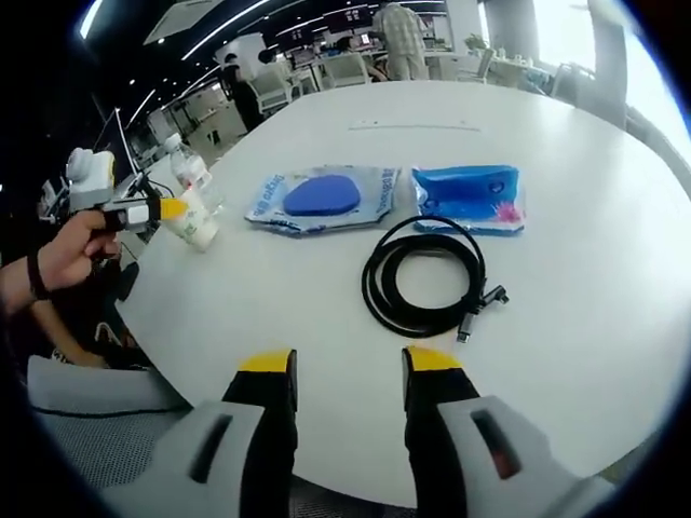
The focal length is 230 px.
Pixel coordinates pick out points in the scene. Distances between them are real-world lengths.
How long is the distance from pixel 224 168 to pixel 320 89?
328.6cm

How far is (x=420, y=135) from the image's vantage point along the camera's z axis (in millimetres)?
375

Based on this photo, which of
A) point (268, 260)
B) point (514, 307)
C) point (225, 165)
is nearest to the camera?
point (514, 307)

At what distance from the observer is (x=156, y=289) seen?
290 millimetres

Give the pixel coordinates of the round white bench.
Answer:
(572, 194)

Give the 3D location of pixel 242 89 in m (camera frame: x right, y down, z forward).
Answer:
(-1.549, -2.401, 2.388)

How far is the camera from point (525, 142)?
0.304m

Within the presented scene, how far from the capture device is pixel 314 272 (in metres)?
0.233

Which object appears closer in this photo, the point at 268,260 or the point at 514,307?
the point at 514,307

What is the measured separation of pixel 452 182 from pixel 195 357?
34.8 centimetres

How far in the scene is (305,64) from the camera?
2466 mm

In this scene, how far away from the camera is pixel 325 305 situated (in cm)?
20.5

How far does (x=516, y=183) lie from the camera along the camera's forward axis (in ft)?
0.649

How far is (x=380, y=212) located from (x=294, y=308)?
136mm

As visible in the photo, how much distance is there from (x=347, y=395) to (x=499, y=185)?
25.7cm

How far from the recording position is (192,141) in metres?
3.758

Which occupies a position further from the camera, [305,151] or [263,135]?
[263,135]

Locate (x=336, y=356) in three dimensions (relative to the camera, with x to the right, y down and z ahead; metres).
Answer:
(-0.011, 0.083, 0.173)
